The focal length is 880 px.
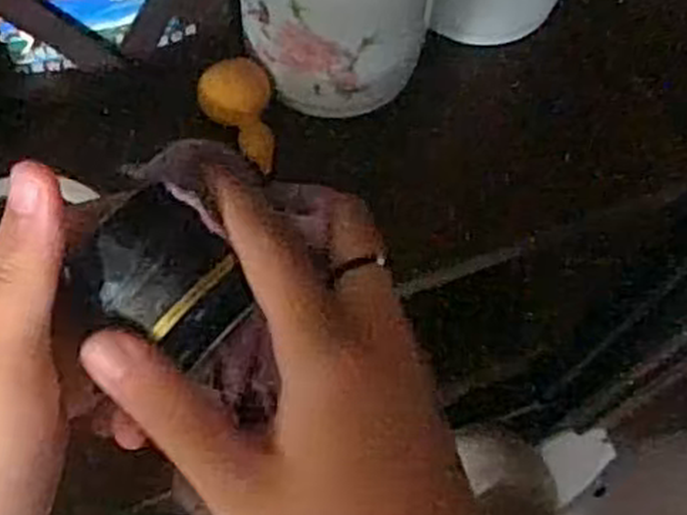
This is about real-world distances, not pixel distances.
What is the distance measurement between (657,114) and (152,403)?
34.4 cm

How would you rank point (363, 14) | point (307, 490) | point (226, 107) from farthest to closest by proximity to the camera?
1. point (226, 107)
2. point (363, 14)
3. point (307, 490)

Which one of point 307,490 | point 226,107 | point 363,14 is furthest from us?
point 226,107

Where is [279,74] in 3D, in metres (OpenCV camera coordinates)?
(-0.033, -0.093, 0.440)

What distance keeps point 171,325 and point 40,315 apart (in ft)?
0.12

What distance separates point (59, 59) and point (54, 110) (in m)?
0.03

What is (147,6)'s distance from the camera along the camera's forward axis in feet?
1.38

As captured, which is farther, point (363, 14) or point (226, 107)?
point (226, 107)

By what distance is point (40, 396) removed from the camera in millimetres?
240

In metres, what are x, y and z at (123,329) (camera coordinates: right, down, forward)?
(-0.061, 0.019, 0.244)

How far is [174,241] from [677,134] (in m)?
0.32

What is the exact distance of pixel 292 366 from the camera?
24.3cm

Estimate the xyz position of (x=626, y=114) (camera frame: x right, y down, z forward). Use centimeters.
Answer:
(15.8, -8.0, 49.2)

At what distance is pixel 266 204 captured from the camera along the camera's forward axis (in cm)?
26.1

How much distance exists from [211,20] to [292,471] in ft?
0.91

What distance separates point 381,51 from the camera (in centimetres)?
42.8

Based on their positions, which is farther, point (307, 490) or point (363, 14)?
point (363, 14)

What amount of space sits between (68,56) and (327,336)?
254 millimetres

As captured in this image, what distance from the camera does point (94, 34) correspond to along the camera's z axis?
421 millimetres

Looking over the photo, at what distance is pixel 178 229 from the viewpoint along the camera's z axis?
0.25 meters

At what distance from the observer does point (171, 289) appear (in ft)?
0.82

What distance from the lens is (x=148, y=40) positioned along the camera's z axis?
1.432 feet
